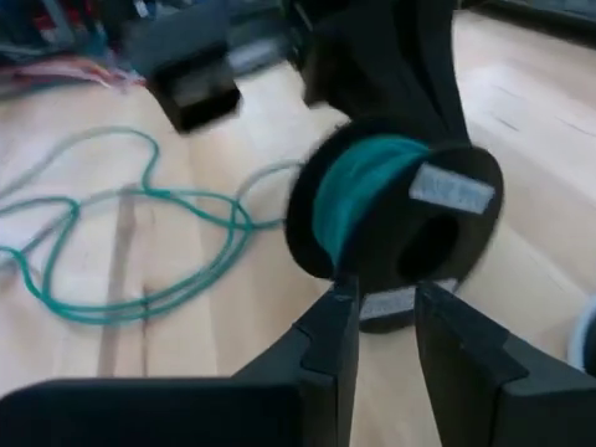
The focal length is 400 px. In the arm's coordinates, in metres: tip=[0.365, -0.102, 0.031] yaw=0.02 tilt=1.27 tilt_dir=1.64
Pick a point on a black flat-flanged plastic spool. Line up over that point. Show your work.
Black flat-flanged plastic spool: at (394, 224)
Where the gripper would land: (401, 369)
Gap right in the picture ≈ 0.004 m
Gap up in the picture ≈ 0.018 m
Picture right, in the arm's axes = (cos(yaw), sin(yaw)) = (cos(0.02), sin(0.02)) = (1.000, 0.020)
Picture up, in the arm's axes = (-sin(yaw), cos(yaw)) = (-0.020, 1.000)
Move = gap right * picture right + gap up * picture up = 0.004 * (1.000, 0.020) + 0.018 * (-0.020, 1.000) = (0.004, 0.018) m
Goal = tip + move = (0.365, -0.102) + (0.004, 0.018) = (0.369, -0.084) m
Length of the move = sqrt(0.004^2 + 0.018^2) = 0.018 m
Lined up before the move (within 0.02 m)? 0.018 < 0.02, so yes
